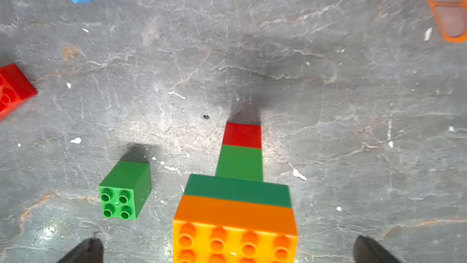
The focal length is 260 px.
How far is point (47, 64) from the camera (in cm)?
23.4
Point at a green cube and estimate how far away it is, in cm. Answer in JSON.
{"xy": [241, 161], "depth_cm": 18.4}
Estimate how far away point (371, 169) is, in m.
0.242
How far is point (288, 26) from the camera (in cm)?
20.5
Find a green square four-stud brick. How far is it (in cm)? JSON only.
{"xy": [125, 189], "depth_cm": 22.6}
